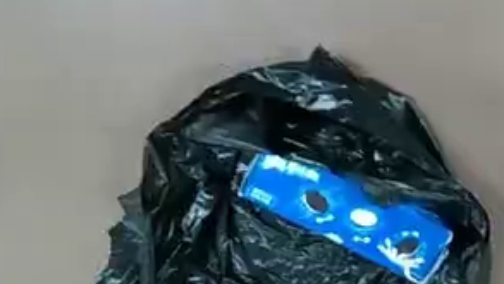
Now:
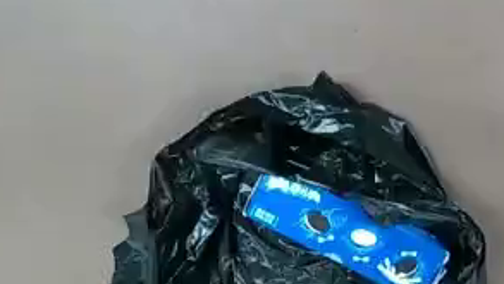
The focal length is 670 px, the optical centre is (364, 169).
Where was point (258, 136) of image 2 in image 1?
[253, 114]
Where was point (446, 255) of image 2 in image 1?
[449, 235]
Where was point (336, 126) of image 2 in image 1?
[333, 102]
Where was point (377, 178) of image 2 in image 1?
[377, 156]
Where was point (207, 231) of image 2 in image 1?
[204, 212]
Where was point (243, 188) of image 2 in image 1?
[240, 167]
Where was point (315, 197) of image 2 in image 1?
[313, 176]
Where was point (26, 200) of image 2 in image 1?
[19, 181]
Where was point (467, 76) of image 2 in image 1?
[470, 50]
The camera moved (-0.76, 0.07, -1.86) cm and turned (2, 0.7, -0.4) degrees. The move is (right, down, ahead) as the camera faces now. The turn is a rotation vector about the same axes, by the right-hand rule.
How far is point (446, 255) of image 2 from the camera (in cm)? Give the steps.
In image 1: (449, 235)
Lens distortion: small
Without the rotation = (449, 235) rotated by (-2, -0.7, 0.4) degrees = (440, 259)
Shift in x = 440 - 446 = -6 px, too small to triangulate
Depth by eye: about 57.6 cm
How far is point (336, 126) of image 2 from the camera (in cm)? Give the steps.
In image 1: (333, 102)
Lens distortion: small
Without the rotation = (333, 102) rotated by (-2, -0.7, 0.4) degrees = (325, 125)
Shift in x = 325 - 336 = -11 px
Pixels from centre = 325 - 364 = -39 px
Depth = (focal length * move right - pixels from centre * move ahead) / shift = (670 * (-0.76) - (-39) * (-1.86)) / (-11) = (-509.2 - 72.54) / (-11) = -581.74 / (-11) = 52.9 cm
